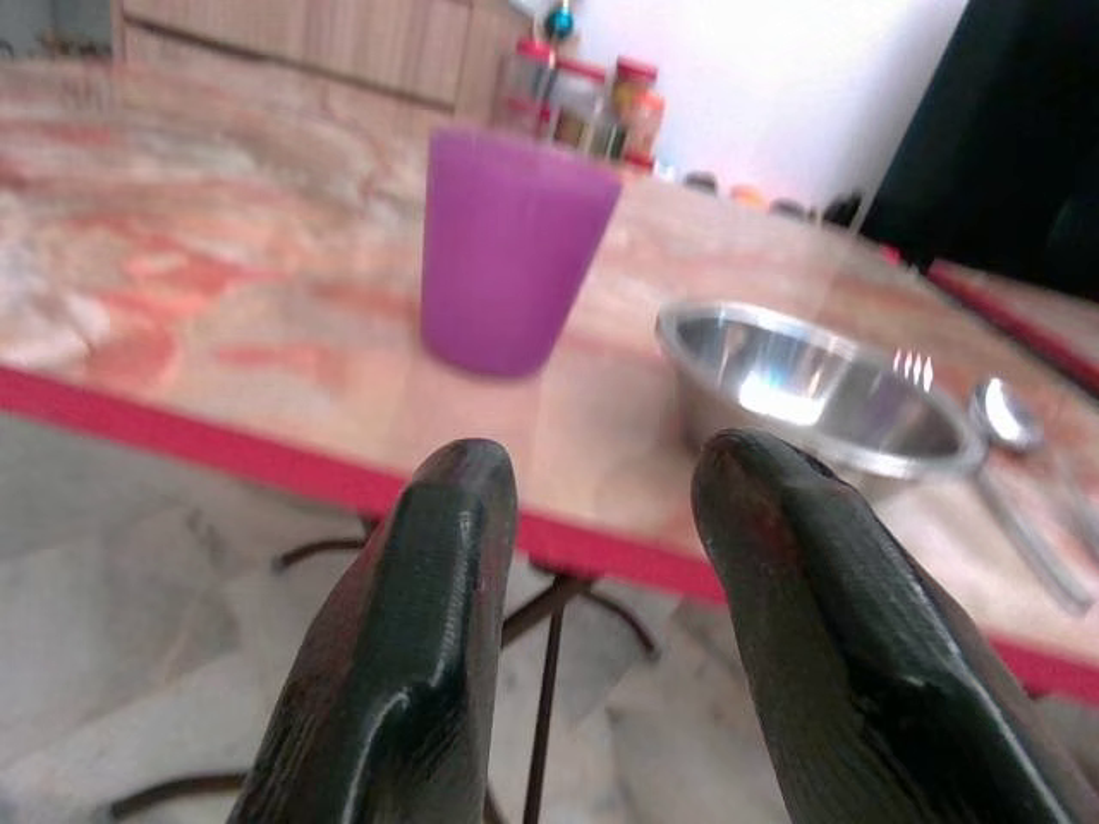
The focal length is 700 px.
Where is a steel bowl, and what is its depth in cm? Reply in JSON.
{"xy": [768, 369], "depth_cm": 27.9}
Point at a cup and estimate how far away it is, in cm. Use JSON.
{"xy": [521, 210], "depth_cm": 22.5}
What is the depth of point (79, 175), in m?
0.33
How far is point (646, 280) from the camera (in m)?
0.44
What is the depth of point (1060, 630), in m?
0.22
